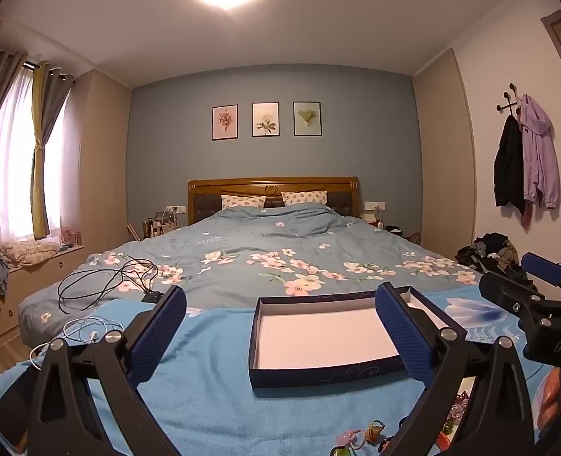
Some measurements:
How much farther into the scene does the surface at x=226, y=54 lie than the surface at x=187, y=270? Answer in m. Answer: about 1.07 meters
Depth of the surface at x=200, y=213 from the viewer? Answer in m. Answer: about 2.38 meters
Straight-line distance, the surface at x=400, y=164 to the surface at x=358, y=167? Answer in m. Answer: about 0.52 meters
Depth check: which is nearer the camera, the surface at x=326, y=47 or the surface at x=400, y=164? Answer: the surface at x=326, y=47
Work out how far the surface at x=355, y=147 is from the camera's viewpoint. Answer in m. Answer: about 2.36 meters
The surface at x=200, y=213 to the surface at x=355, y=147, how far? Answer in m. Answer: about 1.80 meters
